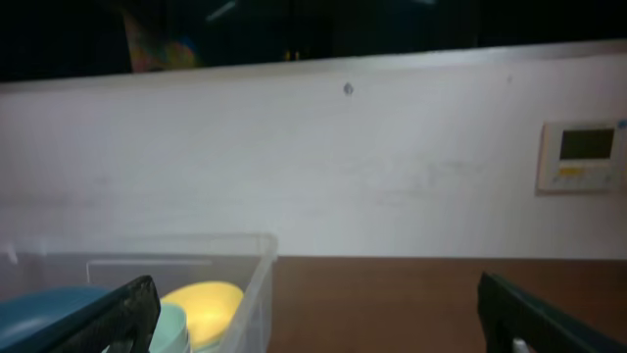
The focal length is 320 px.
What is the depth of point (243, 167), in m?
0.641
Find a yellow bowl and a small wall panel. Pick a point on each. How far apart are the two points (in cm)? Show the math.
Yellow bowl: at (201, 309), depth: about 41.8 cm
Small wall panel: at (580, 155), depth: about 55.3 cm
Difference in the image plane: about 65.4 cm
Depth difference = 55.3 - 41.8 = 13.5 cm
Straight-line distance = sqrt(difference in the image plane^2 + depth difference^2) = sqrt(65.4^2 + 13.5^2) = 66.8 cm
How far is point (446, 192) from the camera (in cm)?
60.0
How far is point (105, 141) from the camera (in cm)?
67.0
